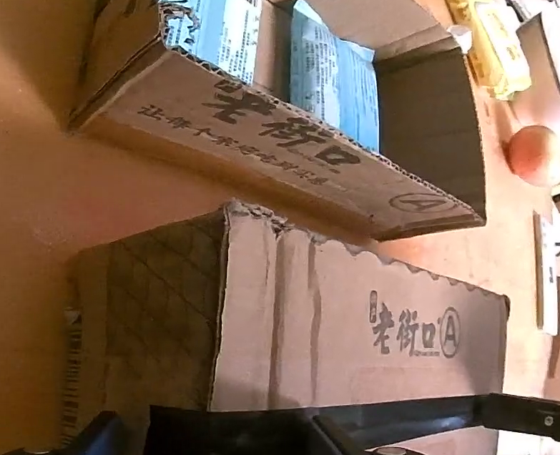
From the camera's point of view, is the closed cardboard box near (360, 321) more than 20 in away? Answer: no
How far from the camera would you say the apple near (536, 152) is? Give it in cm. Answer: 57.8
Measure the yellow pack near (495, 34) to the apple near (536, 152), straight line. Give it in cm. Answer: 14.4
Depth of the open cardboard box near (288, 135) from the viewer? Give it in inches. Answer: 8.2
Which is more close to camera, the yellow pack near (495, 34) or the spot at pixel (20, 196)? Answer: spot at pixel (20, 196)
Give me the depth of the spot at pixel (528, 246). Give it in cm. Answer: 63.1
